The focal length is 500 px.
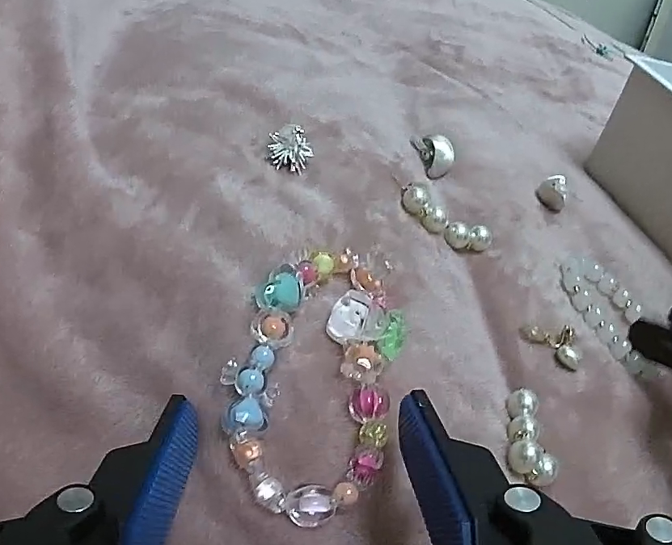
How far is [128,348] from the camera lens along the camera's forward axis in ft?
0.397

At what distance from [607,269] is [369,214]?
14.3cm

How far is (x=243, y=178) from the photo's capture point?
0.179m

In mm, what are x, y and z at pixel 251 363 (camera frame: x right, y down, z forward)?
(-22, 25, 130)

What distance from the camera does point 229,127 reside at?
19.8 cm

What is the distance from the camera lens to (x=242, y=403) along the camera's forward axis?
12.2 centimetres

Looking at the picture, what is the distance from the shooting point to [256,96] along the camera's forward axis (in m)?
0.223

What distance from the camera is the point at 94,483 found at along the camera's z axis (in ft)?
0.259

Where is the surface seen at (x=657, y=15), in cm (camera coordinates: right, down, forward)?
(108.1, -84.2, 122.1)

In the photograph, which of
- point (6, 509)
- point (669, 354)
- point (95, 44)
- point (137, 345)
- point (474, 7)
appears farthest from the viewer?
point (474, 7)

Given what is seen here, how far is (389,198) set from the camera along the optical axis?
0.696ft

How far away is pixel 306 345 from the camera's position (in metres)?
0.142

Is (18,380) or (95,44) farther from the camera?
(95,44)

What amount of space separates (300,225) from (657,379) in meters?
0.180

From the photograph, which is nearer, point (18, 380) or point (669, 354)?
point (18, 380)

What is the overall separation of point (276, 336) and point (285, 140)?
98 mm

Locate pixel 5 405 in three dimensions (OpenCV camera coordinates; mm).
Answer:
(-82, 34, 101)

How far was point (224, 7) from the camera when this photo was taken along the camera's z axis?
0.292 m

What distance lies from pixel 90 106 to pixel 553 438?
0.225m

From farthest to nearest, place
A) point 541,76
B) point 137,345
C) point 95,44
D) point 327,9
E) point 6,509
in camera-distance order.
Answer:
point 541,76 → point 327,9 → point 95,44 → point 137,345 → point 6,509

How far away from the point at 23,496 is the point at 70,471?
1.4cm

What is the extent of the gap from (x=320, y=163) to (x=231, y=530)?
0.150 m

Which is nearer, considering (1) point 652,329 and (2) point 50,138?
(2) point 50,138
